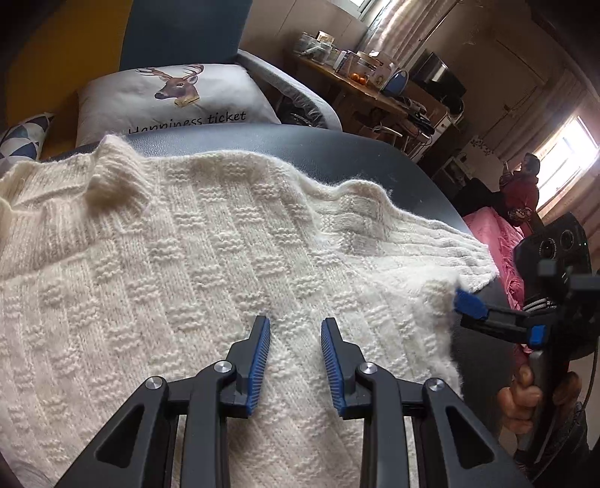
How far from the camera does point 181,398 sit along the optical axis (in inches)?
2.50

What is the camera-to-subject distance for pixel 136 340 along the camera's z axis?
0.295 ft

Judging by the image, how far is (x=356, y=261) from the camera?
17.2 centimetres

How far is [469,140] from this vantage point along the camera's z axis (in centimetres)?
187.9

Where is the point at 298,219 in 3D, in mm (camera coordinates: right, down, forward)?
(2, -30, 168)

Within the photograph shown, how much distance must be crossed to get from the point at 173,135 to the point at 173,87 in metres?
0.35

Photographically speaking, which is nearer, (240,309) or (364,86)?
(240,309)

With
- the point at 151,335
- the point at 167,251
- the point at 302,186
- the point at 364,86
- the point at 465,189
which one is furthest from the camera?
the point at 465,189

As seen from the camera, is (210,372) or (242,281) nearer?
(210,372)

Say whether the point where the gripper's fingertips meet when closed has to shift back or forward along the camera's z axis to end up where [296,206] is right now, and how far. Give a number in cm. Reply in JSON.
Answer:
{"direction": "forward", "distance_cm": 4.0}

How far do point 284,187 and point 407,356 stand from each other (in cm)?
15.5

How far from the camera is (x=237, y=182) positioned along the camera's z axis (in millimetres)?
160

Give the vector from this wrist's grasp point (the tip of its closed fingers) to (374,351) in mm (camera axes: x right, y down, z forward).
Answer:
(50, 23, 4)

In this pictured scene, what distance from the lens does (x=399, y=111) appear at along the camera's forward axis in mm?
921

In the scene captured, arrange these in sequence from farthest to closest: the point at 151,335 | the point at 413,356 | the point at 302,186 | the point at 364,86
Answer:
1. the point at 364,86
2. the point at 302,186
3. the point at 413,356
4. the point at 151,335

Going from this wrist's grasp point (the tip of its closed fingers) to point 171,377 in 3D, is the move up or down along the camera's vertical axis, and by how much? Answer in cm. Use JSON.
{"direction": "down", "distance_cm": 2.1}

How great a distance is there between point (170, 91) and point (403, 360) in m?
0.61

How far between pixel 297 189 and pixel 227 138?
110 mm

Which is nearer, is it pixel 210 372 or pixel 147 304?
pixel 210 372

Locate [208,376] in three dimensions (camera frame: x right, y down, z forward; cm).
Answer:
(-3.1, 4.1, 7.1)

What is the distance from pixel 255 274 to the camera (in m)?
0.14

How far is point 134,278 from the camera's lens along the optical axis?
0.10 m

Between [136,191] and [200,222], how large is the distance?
0.168 feet

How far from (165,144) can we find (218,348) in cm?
18.5

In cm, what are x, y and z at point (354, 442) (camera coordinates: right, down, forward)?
(3.4, 10.3, 9.9)

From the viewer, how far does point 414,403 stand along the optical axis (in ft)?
0.20

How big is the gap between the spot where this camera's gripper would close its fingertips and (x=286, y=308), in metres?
0.01
